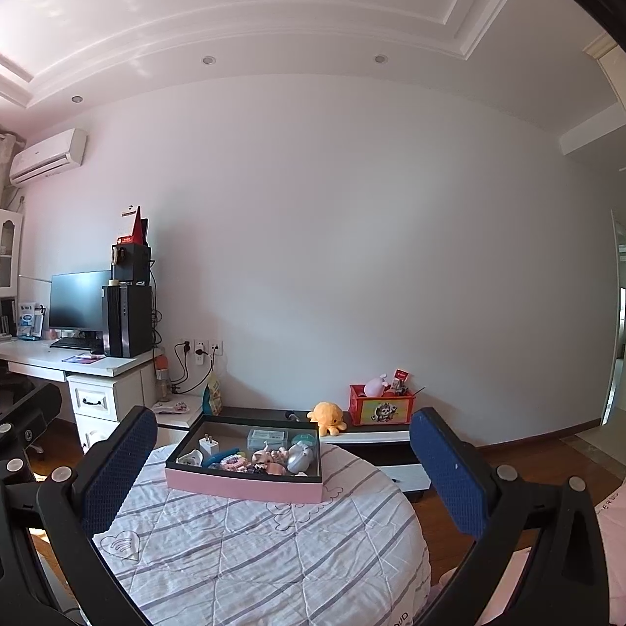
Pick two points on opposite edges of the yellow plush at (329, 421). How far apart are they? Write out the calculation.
Real size ≈ 18.2 cm
Edge pixels: (318, 403), (338, 435)
Apparent size = √((338 - 318)² + (435 - 403)²) = 38 px
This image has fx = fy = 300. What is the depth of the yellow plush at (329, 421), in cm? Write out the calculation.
Depth = focal length × real size / apparent size = 300 × 18.2 / 38 = 143.7 cm
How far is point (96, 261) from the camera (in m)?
1.692
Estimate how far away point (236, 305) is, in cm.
165.5
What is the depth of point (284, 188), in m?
1.606
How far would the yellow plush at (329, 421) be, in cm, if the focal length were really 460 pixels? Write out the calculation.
Depth = focal length × real size / apparent size = 460 × 18.2 / 38 = 220.3 cm
